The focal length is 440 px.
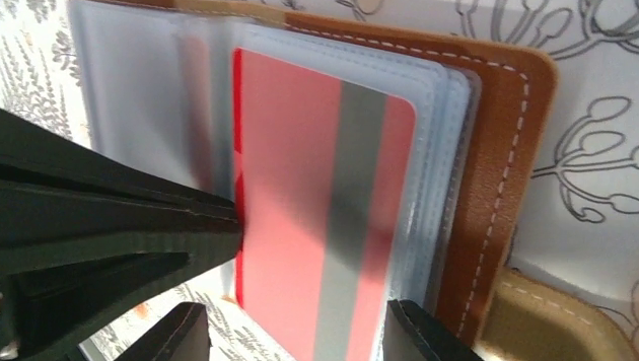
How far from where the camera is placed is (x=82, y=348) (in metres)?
0.386

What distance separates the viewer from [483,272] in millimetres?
86

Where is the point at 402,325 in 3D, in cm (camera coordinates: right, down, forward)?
(1.5, 2.7, 8.2)

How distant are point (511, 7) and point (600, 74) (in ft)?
0.058

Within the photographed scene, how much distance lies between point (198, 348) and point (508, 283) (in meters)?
0.062

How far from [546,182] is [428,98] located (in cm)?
2.6

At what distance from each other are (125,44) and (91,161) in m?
0.044

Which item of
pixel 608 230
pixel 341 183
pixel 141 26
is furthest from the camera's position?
pixel 141 26

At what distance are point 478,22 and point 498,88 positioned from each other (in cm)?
1.3

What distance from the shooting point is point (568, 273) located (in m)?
0.082

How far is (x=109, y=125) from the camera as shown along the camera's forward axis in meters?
0.152

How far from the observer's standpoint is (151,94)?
13.2 centimetres

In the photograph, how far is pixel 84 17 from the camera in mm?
136

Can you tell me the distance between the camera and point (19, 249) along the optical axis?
8.3 cm

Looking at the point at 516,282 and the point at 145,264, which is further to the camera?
the point at 145,264

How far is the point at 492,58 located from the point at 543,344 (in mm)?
55

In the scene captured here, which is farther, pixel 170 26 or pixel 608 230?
pixel 170 26

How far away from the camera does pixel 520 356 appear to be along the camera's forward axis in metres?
0.090

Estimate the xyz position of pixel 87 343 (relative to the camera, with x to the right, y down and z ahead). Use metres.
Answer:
(-0.208, 0.146, 0.379)

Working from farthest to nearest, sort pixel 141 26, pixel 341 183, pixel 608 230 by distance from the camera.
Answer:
pixel 141 26 > pixel 341 183 > pixel 608 230

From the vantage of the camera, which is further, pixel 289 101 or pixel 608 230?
pixel 289 101

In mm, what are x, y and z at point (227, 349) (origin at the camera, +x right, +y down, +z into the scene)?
(-40, 72, 186)

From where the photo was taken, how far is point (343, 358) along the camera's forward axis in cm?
11.3
